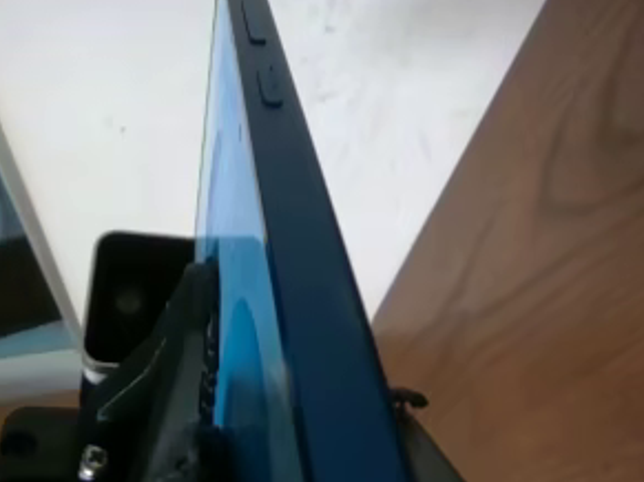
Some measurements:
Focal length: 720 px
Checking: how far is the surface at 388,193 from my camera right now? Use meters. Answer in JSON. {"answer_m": 0.624}
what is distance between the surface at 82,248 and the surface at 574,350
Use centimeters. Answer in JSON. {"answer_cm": 40.7}
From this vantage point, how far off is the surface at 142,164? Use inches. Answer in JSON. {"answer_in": 20.6}
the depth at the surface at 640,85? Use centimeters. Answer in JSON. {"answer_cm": 38.3}
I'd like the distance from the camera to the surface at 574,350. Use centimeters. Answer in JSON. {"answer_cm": 47.8}
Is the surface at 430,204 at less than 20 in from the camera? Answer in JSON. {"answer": false}
